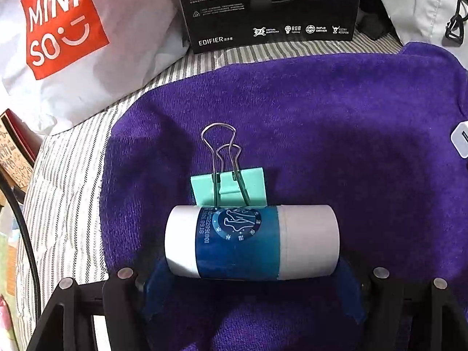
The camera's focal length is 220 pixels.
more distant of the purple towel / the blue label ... the purple towel
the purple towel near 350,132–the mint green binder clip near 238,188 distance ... 10 cm
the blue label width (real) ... 3 cm
